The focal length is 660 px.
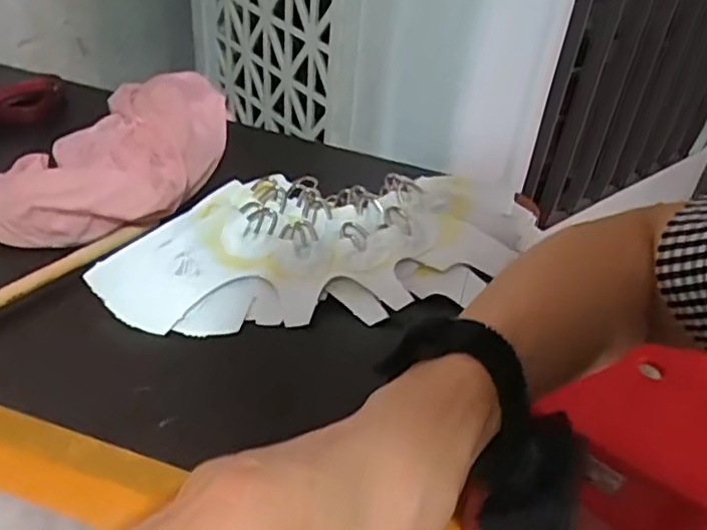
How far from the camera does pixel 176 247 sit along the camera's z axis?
0.377m

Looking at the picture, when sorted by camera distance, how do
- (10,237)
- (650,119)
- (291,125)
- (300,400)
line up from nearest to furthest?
(300,400) → (10,237) → (291,125) → (650,119)

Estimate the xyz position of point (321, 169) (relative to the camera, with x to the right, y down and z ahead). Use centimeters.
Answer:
(-2.7, -8.0, 54.9)

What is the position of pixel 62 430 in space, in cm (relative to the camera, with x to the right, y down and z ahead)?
(-14.2, 8.1, 31.6)

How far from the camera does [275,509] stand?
186mm

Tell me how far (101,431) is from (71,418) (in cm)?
1.7

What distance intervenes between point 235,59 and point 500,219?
44.4 centimetres

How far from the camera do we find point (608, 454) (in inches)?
25.22

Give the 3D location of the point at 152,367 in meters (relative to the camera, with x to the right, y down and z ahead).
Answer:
(-0.109, 0.056, 0.352)

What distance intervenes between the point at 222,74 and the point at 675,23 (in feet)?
1.862

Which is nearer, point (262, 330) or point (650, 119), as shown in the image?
point (262, 330)

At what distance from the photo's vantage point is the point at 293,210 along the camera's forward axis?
426 millimetres

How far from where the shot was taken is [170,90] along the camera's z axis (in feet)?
1.599

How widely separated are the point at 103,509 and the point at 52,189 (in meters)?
0.202

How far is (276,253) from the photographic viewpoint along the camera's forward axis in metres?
0.396

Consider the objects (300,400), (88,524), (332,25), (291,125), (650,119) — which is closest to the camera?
(88,524)

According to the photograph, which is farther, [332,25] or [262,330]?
[332,25]

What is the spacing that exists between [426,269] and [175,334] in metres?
0.157

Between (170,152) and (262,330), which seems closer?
(262,330)

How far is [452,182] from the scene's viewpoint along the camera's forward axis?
0.429 meters

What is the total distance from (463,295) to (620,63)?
59.5cm

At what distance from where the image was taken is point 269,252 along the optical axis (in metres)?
0.395

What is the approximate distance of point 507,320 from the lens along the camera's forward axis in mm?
337
